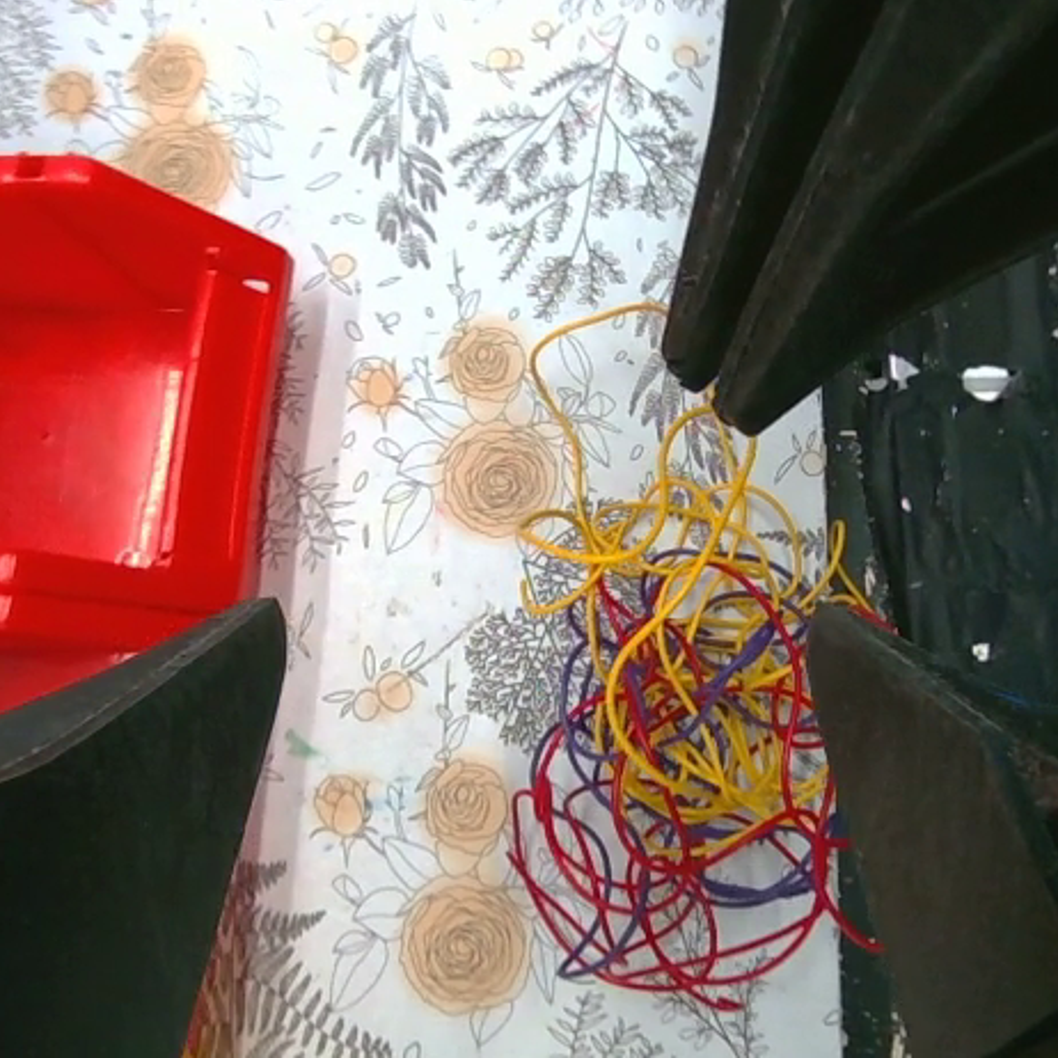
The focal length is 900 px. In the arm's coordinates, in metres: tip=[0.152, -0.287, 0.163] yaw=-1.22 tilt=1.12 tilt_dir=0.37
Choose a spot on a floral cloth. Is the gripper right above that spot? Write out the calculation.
Floral cloth: at (463, 136)
Going straight down, the gripper lands at: (573, 678)
Offset right in the image ≈ -0.039 m
Offset up in the image ≈ 0.195 m
Image right, in the arm's axes = (cos(yaw), sin(yaw)) = (cos(-1.22), sin(-1.22)) = (0.344, -0.939)
Image up, in the arm's axes = (-sin(yaw), cos(yaw)) = (0.939, 0.344)
Move = offset right * image right + offset up * image up = -0.039 * (0.344, -0.939) + 0.195 * (0.939, 0.344) = (0.170, 0.104) m
Target = tip + move = (0.152, -0.287) + (0.170, 0.104) = (0.322, -0.183) m
Length of the move = sqrt(0.170^2 + 0.104^2) = 0.199 m
Lined up (within 0.02 m)? 0.199 >= 0.02, so no
